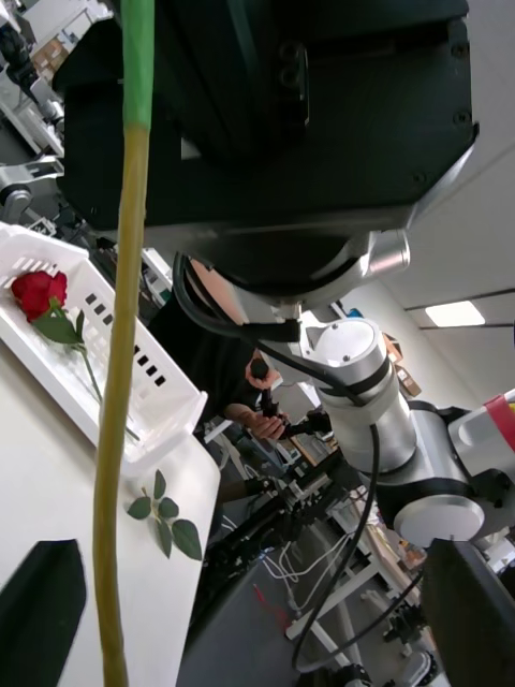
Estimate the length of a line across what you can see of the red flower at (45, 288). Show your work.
Actual size ≈ 7.9 cm
Edges: (18, 302), (66, 279)
Size in pixels = √((66 − 18)² + (302 − 279)²) = 53 px
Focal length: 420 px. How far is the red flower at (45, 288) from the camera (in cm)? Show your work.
Depth = focal length × actual size ÷ size in pixels = 420 × 7.9 ÷ 53 = 62.6 cm
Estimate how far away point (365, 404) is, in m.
0.329
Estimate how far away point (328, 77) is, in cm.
11.0
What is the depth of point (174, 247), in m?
0.136
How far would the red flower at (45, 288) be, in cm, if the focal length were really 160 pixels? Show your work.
Depth = focal length × actual size ÷ size in pixels = 160 × 7.9 ÷ 53 = 23.8 cm
